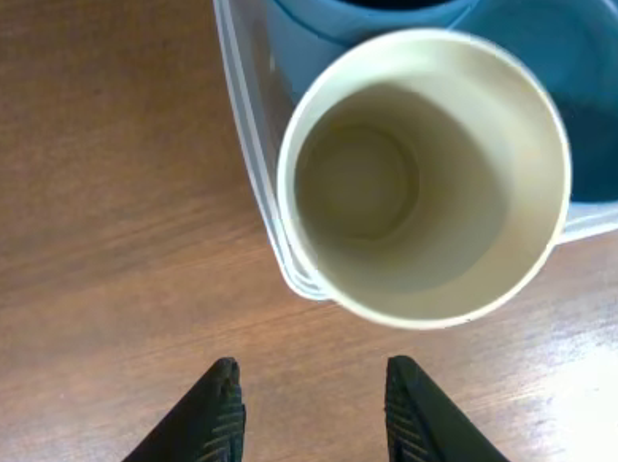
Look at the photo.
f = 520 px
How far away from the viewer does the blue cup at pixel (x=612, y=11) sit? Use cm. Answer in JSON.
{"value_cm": 32.2}
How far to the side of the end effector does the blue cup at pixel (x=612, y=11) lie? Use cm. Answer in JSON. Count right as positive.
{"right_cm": 18.4}
